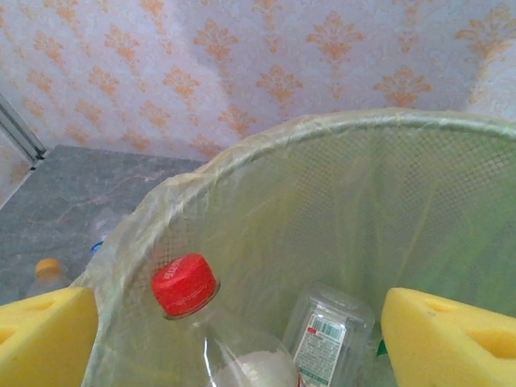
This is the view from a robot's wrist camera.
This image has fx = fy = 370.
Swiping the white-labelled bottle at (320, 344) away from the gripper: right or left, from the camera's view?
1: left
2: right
2: right
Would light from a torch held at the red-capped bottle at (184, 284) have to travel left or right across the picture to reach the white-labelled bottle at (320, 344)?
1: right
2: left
1: right
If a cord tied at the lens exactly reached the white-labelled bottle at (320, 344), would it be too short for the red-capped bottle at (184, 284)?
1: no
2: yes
1: no
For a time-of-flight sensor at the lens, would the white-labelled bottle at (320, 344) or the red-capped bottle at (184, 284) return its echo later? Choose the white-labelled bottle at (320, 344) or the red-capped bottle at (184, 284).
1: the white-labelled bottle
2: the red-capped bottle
1: the white-labelled bottle
